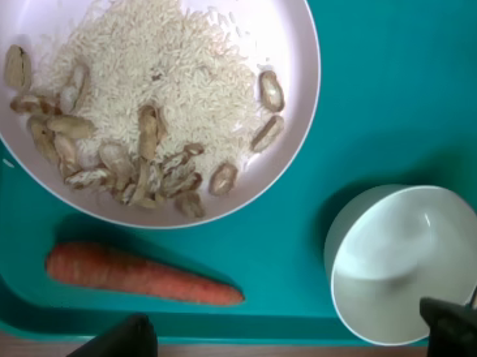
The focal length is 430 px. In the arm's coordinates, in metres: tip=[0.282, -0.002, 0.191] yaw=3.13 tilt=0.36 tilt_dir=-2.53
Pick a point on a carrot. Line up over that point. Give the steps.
Carrot: at (85, 263)
Spot straight below the gripper: (206, 168)
Gap right in the image ≈ -0.073 m
Gap up in the image ≈ -0.050 m
Image right, in the arm's axes = (cos(yaw), sin(yaw)) = (cos(3.13), sin(3.13)) = (-1.000, 0.012)
Image up, in the arm's axes = (-sin(yaw), cos(yaw)) = (-0.012, -1.000)
Move = gap right × image right + gap up × image up = -0.073 × (-1.000, 0.012) + (-0.050) × (-0.012, -1.000) = (0.074, 0.049) m
Target = tip + move = (0.282, -0.002) + (0.074, 0.049) = (0.356, 0.047) m
Length of the move = √(0.074² + 0.049²) = 0.089 m
Lined up before moving (within 0.02 m)? 0.089 ≥ 0.02, so no
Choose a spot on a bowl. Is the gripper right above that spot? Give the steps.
Bowl: at (405, 241)
Spot straight below the gripper: (206, 168)
Gap right in the image ≈ 0.154 m
Gap up in the image ≈ -0.068 m
Image right, in the arm's axes = (cos(yaw), sin(yaw)) = (cos(3.13), sin(3.13)) = (-1.000, 0.012)
Image up, in the arm's axes = (-sin(yaw), cos(yaw)) = (-0.012, -1.000)
Move = gap right × image right + gap up × image up = 0.154 × (-1.000, 0.012) + (-0.068) × (-0.012, -1.000) = (-0.153, 0.070) m
Target = tip + move = (0.282, -0.002) + (-0.153, 0.070) = (0.129, 0.068) m
Length of the move = √((-0.153)² + 0.070²) = 0.168 m
Lined up (within 0.02 m)? 0.168 ≥ 0.02, so no
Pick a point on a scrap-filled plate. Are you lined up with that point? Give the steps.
Scrap-filled plate: at (175, 22)
Spot straight below the gripper: (206, 168)
Gap right in the image ≈ -0.014 m
Gap up in the image ≈ 0.087 m
Image right, in the arm's axes = (cos(yaw), sin(yaw)) = (cos(3.13), sin(3.13)) = (-1.000, 0.012)
Image up, in the arm's axes = (-sin(yaw), cos(yaw)) = (-0.012, -1.000)
Move = gap right × image right + gap up × image up = -0.014 × (-1.000, 0.012) + 0.087 × (-0.012, -1.000) = (0.013, -0.087) m
Target = tip + move = (0.282, -0.002) + (0.013, -0.087) = (0.295, -0.089) m
Length of the move = √(0.013² + (-0.087)²) = 0.088 m
Lined up (within 0.02 m)? 0.088 ≥ 0.02, so no
